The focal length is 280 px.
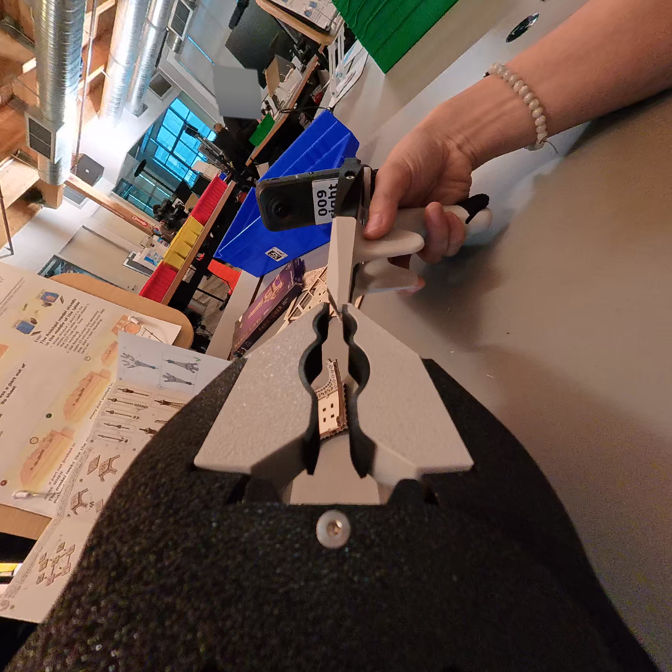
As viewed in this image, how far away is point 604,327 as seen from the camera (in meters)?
0.154

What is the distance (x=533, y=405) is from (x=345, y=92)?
3.734 feet

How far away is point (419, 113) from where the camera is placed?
451 mm

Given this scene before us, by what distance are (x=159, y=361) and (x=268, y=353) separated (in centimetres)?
37.2

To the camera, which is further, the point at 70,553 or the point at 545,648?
the point at 70,553

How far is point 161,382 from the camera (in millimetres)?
411

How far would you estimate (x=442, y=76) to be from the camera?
45.1 cm

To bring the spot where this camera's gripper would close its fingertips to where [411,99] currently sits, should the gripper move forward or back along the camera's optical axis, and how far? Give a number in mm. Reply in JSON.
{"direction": "forward", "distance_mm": 349}

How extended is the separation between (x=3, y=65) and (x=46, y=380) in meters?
5.590

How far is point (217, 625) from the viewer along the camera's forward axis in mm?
40

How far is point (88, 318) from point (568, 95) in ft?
2.000

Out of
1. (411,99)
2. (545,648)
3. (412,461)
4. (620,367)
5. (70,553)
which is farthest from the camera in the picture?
(411,99)

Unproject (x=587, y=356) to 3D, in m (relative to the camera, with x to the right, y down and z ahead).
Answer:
(0.137, 0.011, 0.153)

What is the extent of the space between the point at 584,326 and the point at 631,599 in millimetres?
122

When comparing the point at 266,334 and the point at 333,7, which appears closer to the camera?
the point at 266,334

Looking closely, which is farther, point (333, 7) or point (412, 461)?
point (333, 7)

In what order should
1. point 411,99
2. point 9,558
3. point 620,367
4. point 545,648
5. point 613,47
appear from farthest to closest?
point 9,558 > point 411,99 > point 613,47 > point 620,367 > point 545,648

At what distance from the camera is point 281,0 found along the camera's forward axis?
0.794 meters

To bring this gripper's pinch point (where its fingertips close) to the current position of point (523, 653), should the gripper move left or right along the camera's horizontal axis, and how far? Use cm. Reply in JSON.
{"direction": "right", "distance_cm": 2.5}

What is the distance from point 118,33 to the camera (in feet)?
15.221

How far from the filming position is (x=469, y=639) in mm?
39

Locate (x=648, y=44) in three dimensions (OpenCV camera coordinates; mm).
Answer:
(184, -172, 166)

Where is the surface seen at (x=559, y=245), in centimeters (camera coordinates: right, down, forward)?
(15.2, -6.2, 19.2)

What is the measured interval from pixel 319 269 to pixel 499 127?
277mm

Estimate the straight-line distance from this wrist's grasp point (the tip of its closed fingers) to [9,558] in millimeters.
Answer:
879

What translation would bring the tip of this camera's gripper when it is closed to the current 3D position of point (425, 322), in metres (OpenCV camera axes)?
(0.077, 0.003, 0.091)

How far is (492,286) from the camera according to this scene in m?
0.214
